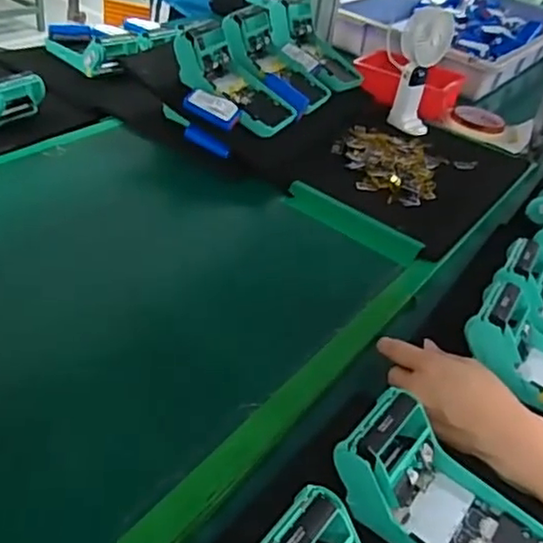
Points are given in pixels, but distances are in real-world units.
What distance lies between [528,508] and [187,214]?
45.4 cm

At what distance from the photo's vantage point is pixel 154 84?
79.9cm

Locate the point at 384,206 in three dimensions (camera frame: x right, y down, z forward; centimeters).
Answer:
(13.9, -8.0, 74.5)

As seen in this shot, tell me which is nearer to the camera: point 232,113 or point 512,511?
point 512,511

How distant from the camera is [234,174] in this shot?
31.02 inches

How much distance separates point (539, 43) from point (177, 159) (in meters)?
0.95

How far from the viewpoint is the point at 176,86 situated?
80.6 cm

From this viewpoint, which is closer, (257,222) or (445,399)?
(445,399)

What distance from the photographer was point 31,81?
2.579 feet

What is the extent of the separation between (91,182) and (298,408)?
0.39 m

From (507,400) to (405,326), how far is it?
174 mm

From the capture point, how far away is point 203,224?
0.70 meters

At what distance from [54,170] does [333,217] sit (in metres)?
0.34

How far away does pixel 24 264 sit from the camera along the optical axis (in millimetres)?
560

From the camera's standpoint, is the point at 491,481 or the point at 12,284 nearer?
the point at 491,481

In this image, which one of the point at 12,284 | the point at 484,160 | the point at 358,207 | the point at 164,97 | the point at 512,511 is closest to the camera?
the point at 512,511

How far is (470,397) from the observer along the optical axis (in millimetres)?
474

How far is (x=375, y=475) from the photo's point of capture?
0.40 meters

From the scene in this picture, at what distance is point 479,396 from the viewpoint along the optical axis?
47.4cm

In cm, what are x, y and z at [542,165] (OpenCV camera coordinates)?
(43.3, -17.0, 97.3)

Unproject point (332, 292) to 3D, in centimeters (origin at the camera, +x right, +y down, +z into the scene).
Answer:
(6.7, 2.3, 67.0)

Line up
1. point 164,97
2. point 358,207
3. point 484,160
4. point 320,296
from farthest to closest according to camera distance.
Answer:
point 484,160 → point 164,97 → point 358,207 → point 320,296

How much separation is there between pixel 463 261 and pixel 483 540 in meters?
0.36
